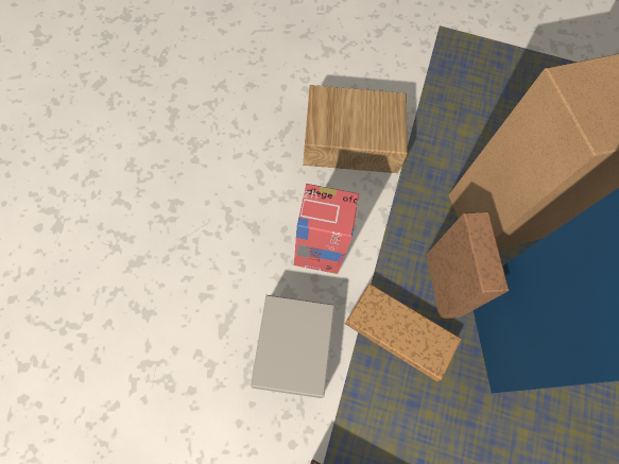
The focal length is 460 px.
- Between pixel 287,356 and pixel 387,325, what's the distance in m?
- Approximately 0.069 m.
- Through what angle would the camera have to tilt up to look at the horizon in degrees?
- Approximately 68 deg.
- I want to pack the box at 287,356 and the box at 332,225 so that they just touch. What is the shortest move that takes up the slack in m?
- Approximately 0.027 m.
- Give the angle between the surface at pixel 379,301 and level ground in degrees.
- Approximately 0 deg.
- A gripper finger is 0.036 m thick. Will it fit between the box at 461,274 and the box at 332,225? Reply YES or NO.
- YES.
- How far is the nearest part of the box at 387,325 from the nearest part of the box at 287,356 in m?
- Approximately 0.010 m.
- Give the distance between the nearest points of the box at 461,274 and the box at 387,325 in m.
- Approximately 0.007 m.
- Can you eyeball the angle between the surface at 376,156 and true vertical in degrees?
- Approximately 1 deg.
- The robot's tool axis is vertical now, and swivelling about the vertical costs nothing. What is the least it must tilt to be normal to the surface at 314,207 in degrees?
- Approximately 0 deg.
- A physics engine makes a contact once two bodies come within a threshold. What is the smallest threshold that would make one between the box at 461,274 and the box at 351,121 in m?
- Approximately 0.067 m.
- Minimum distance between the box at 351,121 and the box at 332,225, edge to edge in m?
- Approximately 0.053 m.
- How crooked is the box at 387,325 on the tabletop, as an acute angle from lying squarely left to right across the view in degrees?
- Approximately 32 deg.
